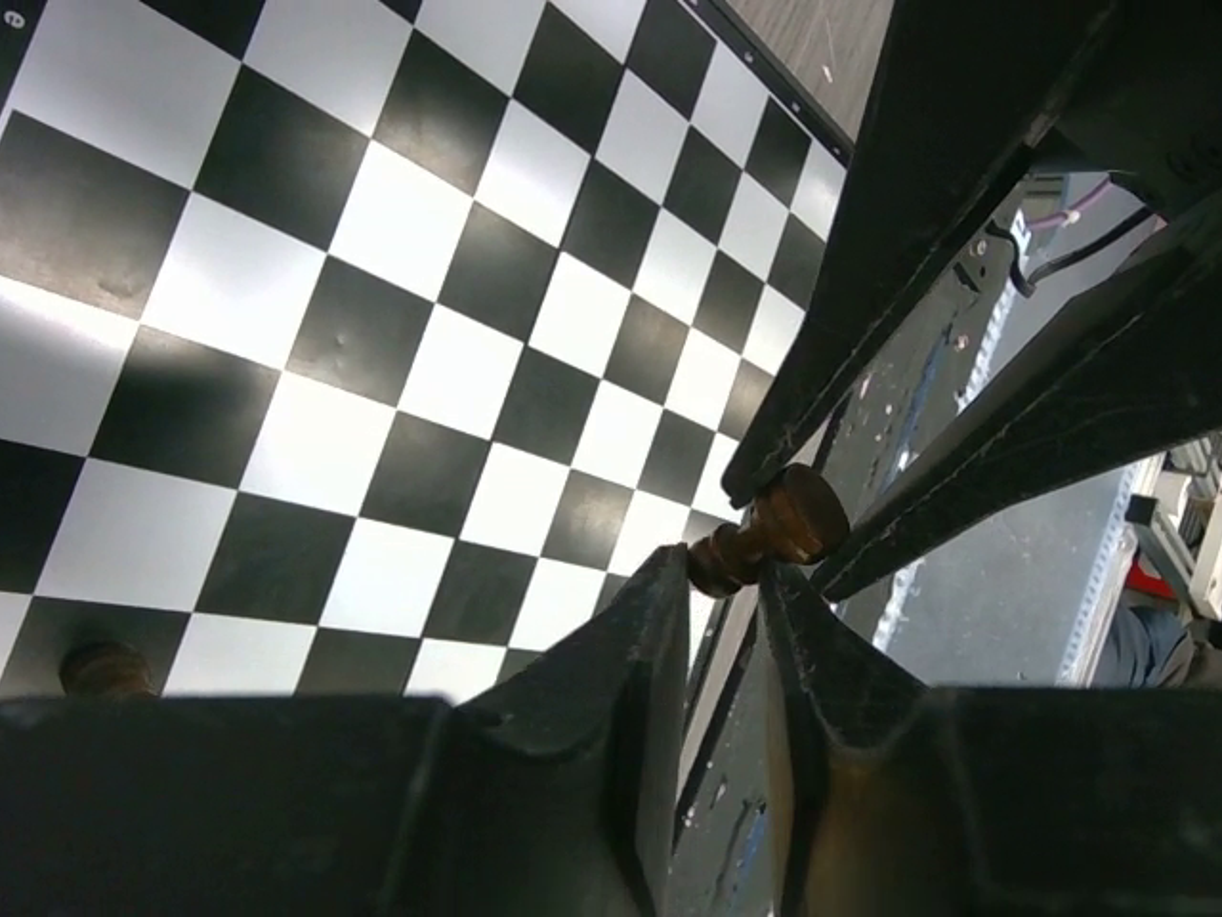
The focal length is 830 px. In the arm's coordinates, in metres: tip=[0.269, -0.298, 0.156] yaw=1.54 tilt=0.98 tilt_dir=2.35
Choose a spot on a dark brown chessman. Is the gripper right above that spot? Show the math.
Dark brown chessman: at (797, 526)
Where the gripper would land: (400, 457)
Offset right in the picture ≈ -0.007 m (measured parallel to the ground, though from here the point appears right of the landing spot)
Offset up in the picture ≈ 0.015 m (measured parallel to the ground, though from here the point appears below the landing spot)
Picture right, in the arm's axes = (cos(yaw), sin(yaw)) = (cos(1.54), sin(1.54)) = (0.031, 1.000)
Picture up, in the arm's axes = (-sin(yaw), cos(yaw)) = (-1.000, 0.031)
Move = offset right × picture right + offset up × picture up = -0.007 × (0.031, 1.000) + 0.015 × (-1.000, 0.031) = (-0.015, -0.007) m
Goal = tip + move = (0.269, -0.298) + (-0.015, -0.007) = (0.254, -0.305) m
Distance to move = √((-0.015)² + (-0.007)²) = 0.017 m
Lined up (within 0.02 m)? 0.017 < 0.02, so yes
